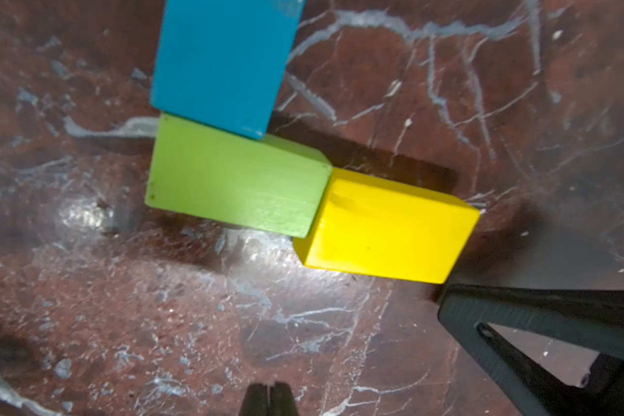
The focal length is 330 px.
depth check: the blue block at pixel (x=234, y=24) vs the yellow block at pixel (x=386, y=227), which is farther yellow block
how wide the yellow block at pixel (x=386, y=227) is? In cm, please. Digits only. 3.1
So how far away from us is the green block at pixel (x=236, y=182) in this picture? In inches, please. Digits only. 3.6
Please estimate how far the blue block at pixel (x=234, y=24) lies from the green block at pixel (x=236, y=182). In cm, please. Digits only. 3.6
